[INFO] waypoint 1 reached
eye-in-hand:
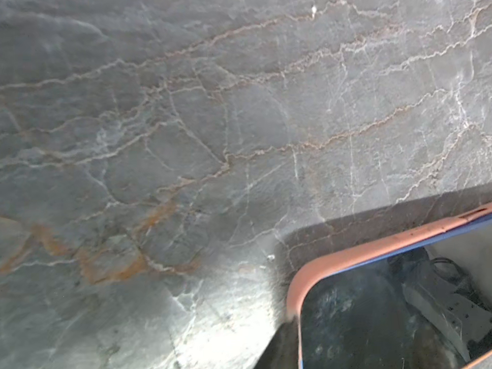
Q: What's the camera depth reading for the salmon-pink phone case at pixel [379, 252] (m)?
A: Around 0.130 m
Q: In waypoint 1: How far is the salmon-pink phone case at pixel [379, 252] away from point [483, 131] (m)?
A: Around 0.089 m
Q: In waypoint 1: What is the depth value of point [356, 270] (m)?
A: Around 0.131 m
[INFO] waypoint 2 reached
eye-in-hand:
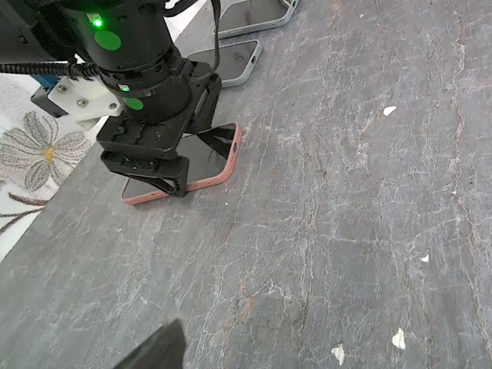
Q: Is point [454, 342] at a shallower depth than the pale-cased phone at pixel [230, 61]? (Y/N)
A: Y
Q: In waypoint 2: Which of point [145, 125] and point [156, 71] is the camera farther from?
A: Point [145, 125]
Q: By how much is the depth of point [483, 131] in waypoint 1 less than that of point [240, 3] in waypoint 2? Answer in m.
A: 0.419 m
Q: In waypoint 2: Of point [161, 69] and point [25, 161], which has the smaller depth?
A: Point [161, 69]
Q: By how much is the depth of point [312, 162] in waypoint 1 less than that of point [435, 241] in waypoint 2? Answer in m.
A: 0.079 m
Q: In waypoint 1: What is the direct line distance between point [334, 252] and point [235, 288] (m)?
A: Around 0.039 m
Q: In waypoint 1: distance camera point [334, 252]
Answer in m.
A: Around 0.136 m
